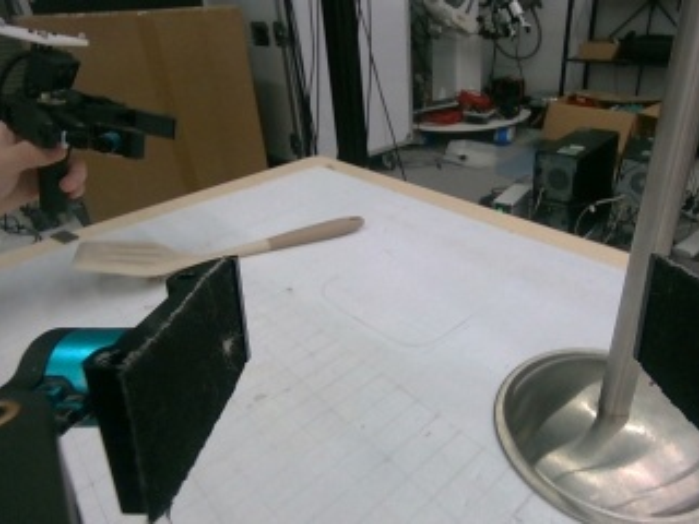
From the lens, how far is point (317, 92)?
1667 mm

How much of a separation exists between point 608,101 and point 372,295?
105.61 inches

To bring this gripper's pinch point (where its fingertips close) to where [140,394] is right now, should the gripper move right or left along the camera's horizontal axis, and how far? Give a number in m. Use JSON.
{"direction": "left", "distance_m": 0.046}

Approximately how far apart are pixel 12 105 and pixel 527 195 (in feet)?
5.732

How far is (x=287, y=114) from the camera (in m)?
2.349

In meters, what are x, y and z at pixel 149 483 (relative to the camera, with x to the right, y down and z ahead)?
(-0.026, 0.030, 0.066)

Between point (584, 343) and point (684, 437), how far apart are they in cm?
10.3

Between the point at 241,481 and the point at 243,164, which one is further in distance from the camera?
the point at 243,164

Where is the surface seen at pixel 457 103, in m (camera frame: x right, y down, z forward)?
(0.686, -1.002, 2.949)

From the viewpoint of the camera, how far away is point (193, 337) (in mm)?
78

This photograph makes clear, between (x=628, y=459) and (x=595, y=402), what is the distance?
44mm

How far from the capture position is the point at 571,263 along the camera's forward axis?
1.541 ft

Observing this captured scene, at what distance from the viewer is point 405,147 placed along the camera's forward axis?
3.003 meters

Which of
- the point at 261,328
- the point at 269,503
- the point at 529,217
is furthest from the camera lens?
the point at 529,217

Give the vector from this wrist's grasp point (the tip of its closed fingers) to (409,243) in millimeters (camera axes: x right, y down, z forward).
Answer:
(51, -28, 432)

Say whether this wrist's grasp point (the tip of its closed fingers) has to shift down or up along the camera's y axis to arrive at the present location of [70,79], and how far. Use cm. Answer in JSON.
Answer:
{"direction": "up", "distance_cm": 17.5}

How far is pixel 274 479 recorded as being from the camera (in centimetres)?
29.5

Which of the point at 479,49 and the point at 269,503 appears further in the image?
the point at 479,49

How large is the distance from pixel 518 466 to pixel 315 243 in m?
0.353

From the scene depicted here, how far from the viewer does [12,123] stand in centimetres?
42.9

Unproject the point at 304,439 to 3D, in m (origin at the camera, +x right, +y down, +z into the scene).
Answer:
(-0.029, 0.118, 0.319)

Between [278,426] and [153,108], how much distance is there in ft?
5.887

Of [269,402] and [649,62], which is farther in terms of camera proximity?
[649,62]

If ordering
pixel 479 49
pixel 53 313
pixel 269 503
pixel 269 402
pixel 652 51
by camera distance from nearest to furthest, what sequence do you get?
pixel 269 503 → pixel 269 402 → pixel 53 313 → pixel 652 51 → pixel 479 49

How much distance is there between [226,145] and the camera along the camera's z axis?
202.1 centimetres

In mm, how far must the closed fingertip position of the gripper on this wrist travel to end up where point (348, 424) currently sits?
239

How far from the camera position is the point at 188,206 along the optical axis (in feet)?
2.350
